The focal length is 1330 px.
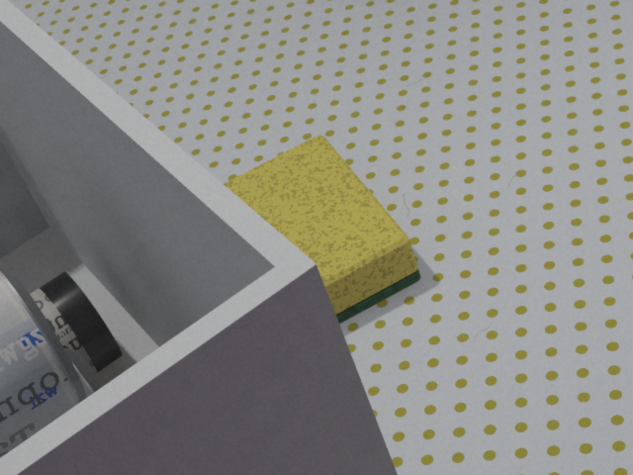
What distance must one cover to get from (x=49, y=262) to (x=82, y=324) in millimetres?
115

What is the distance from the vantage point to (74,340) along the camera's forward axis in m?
0.636

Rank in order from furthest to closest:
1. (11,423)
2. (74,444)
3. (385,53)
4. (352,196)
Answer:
(385,53) → (352,196) → (11,423) → (74,444)

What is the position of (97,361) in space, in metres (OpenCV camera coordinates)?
(-0.107, 0.060, 0.647)

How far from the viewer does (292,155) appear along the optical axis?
0.708 metres

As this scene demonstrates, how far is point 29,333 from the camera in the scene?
500 mm

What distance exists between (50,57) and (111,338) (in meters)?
0.202

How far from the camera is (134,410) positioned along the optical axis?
13.83 inches

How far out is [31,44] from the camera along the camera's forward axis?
0.488 metres

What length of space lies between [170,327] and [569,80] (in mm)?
280

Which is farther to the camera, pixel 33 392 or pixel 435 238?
pixel 435 238

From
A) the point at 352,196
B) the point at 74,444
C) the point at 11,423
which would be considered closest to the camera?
the point at 74,444

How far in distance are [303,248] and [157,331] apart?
81 millimetres

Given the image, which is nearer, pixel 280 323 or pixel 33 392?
pixel 280 323

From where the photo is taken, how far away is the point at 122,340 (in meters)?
0.682

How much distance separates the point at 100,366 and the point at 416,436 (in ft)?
0.540

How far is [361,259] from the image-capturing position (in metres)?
0.638

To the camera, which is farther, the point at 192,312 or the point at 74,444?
the point at 192,312

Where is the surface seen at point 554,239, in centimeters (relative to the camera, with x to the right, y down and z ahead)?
(11.7, 0.1, 65.5)

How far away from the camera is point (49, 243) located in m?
0.755

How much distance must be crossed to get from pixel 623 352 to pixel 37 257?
1.101 feet

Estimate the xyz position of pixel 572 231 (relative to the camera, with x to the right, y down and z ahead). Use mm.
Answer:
(126, -3, 656)

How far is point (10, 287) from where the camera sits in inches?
19.94
